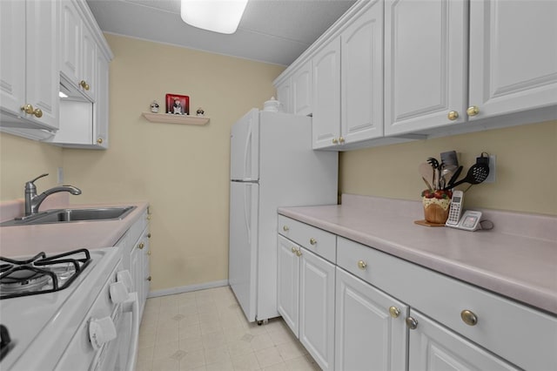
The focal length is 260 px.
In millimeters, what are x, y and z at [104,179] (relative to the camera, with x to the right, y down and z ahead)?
(-1544, -50, 2320)

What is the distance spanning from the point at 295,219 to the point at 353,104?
824 mm

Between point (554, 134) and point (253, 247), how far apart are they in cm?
171

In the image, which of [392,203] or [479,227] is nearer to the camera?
[479,227]

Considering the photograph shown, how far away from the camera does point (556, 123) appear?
1.04 metres

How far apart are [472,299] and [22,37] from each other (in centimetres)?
187

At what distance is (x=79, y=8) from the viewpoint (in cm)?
162

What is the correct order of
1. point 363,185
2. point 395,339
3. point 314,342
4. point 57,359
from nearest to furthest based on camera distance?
point 57,359 → point 395,339 → point 314,342 → point 363,185

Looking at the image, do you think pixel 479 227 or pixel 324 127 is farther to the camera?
pixel 324 127

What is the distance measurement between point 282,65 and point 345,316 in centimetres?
264

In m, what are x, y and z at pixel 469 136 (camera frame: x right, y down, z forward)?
(0.97, -0.25, 1.33)

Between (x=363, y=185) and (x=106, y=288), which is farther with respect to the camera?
(x=363, y=185)

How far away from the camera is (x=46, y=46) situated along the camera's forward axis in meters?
1.25

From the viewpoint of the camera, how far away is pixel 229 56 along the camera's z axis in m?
2.74

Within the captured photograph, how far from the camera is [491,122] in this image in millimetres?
1119

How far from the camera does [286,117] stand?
2012mm

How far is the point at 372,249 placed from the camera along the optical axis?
105 cm

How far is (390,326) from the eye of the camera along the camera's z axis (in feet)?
3.16

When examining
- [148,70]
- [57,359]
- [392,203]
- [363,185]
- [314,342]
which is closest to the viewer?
[57,359]

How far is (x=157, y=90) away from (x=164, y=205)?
110cm

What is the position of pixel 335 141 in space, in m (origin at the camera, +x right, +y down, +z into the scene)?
(0.39, -0.30, 1.81)

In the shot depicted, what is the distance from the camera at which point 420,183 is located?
1.59 m

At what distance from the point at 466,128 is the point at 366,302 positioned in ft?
3.14
